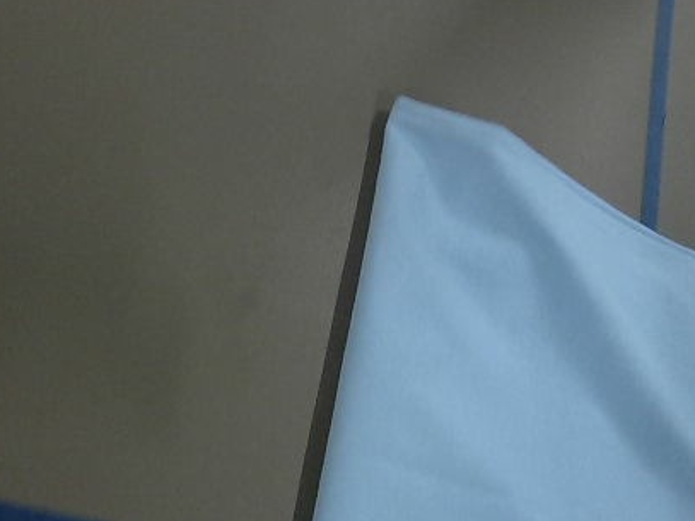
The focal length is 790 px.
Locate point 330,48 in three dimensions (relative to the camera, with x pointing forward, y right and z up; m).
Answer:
(0.315, -0.007, 0.081)

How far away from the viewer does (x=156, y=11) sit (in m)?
0.28

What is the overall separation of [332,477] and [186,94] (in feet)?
0.47

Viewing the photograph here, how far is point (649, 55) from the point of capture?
397 millimetres

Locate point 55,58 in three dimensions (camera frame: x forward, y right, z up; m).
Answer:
(0.264, -0.096, 0.066)

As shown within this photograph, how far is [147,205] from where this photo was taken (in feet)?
0.87

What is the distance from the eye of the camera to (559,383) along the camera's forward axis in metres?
0.32

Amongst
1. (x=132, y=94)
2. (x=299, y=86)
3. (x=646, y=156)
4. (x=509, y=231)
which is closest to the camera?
(x=132, y=94)

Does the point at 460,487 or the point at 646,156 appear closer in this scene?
the point at 460,487

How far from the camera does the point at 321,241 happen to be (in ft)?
0.95

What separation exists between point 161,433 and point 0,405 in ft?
0.16

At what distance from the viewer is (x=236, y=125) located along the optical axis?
28.7cm

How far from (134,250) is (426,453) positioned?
0.410 ft

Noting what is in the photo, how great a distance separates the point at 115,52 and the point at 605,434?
0.24 m

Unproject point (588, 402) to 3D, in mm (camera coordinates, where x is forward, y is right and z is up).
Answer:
(324, 97, -58)

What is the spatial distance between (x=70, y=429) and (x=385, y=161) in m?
0.15

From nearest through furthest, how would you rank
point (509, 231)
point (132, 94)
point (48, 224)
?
point (48, 224), point (132, 94), point (509, 231)

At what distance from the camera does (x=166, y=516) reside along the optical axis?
23.8cm

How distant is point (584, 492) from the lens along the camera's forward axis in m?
0.31

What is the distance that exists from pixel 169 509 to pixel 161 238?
0.290 feet

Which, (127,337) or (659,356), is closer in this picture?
(127,337)

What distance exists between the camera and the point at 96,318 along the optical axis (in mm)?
246

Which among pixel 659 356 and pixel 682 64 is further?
pixel 682 64
